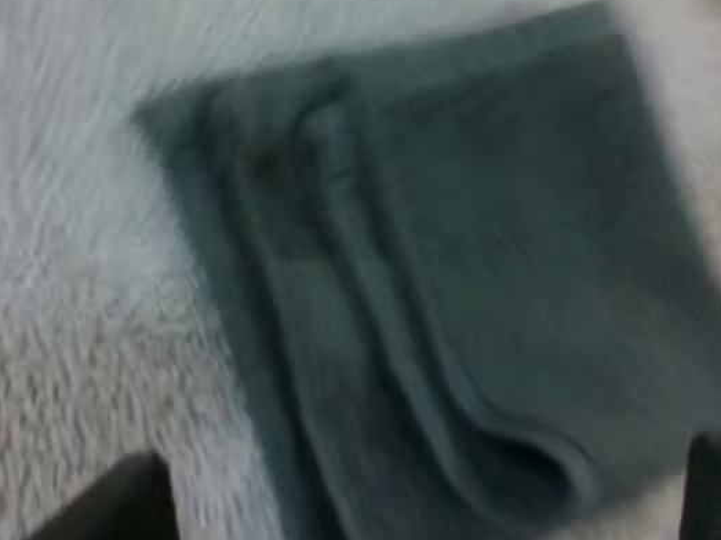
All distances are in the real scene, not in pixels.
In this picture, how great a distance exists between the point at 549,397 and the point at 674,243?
0.274 ft

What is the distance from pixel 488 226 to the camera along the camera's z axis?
226 mm

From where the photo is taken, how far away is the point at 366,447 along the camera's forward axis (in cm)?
19.0

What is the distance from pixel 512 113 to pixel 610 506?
0.115 meters

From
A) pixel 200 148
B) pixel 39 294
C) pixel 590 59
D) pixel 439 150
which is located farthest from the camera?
pixel 590 59

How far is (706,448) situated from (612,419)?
0.524 ft

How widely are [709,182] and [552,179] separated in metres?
0.085

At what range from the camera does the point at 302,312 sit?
0.613ft

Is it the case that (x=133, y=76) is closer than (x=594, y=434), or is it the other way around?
(x=133, y=76)

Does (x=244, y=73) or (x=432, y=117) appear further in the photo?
(x=432, y=117)

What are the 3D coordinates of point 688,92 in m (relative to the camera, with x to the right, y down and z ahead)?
(0.117, -0.063, 0.299)

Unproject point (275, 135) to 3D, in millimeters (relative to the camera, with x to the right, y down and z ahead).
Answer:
(-19, -30, 189)

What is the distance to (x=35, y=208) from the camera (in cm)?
15.9

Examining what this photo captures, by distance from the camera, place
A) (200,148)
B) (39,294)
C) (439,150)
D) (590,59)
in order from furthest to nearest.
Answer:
(590,59) > (439,150) > (200,148) > (39,294)

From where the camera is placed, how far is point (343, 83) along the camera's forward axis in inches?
8.10

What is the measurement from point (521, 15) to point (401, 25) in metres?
0.049

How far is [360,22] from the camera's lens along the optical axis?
21.5 cm

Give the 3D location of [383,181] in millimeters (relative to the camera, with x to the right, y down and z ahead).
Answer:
(6, -22, 206)

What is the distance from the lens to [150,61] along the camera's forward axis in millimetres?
179

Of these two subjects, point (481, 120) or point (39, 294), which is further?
point (481, 120)

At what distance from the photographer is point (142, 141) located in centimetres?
17.4

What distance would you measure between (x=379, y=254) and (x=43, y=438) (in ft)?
0.283

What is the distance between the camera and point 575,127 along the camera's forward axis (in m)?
0.256
